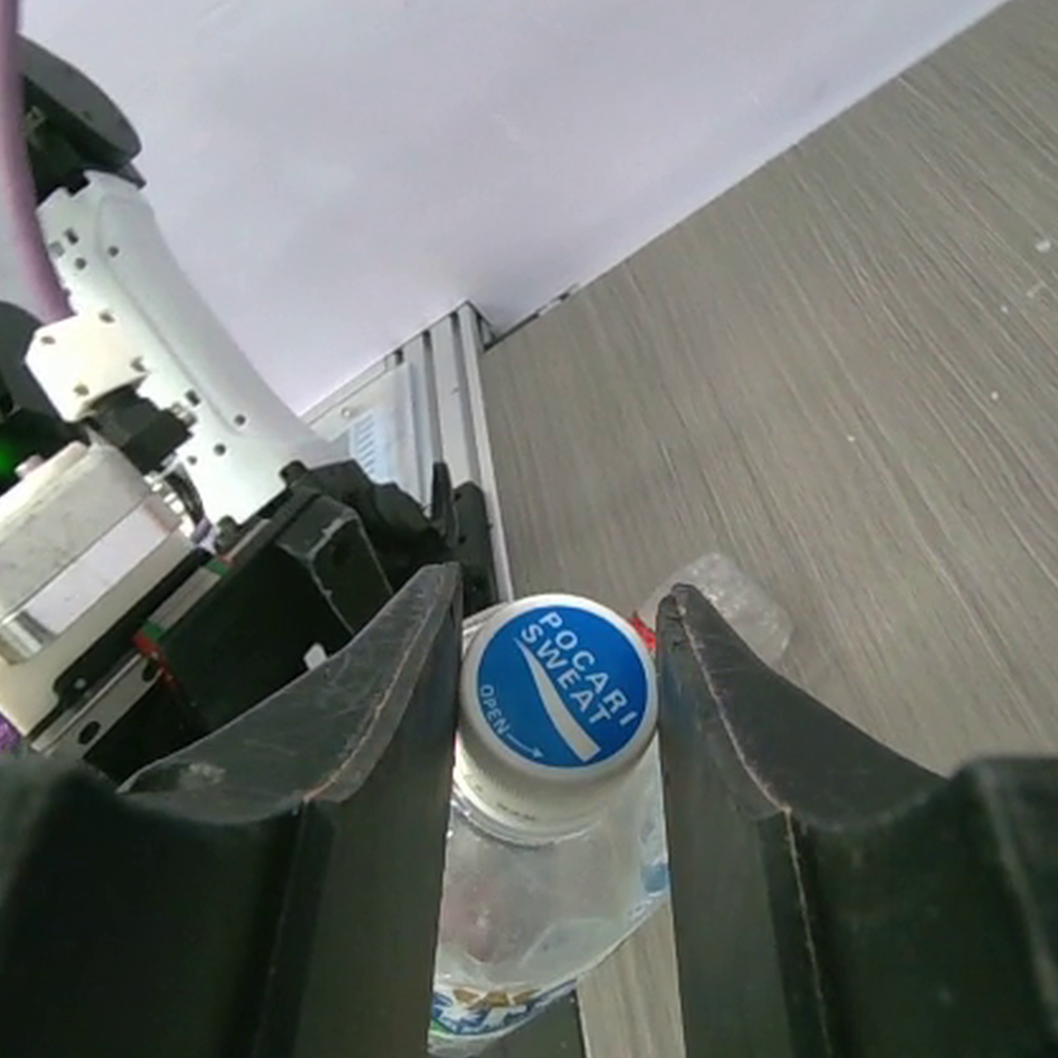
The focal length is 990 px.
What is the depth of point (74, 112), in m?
0.486
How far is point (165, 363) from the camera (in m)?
0.494
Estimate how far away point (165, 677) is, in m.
0.247
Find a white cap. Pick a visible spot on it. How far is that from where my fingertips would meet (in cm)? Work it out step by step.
Where the fingertips would meet: at (559, 594), depth ≈ 14.9 cm
White cap: at (560, 689), depth ≈ 13.3 cm
Ahead = object depth - fingertip depth = 13.3 - 14.9 = -1.6 cm
Right of the fingertips ≈ 0.0 cm
Down from the fingertips ≈ 1.1 cm
Total distance = sqrt(ahead^2 + right^2 + down^2) = sqrt((-1.6)^2 + 0.0^2 + 1.1^2) = 1.9 cm
